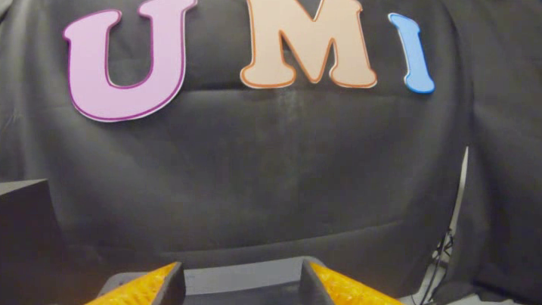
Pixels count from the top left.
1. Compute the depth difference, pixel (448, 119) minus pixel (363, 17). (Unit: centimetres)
About 10.8 centimeters.
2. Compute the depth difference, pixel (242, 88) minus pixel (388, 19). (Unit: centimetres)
About -8.7 centimeters.
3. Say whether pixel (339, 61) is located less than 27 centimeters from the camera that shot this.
No.
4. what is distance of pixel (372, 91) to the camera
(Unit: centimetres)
Maybe 54.8 centimeters.
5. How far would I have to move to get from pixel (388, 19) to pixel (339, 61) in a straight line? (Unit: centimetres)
~28.5 centimeters
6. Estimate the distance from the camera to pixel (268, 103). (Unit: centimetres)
Close to 48.6 centimeters.
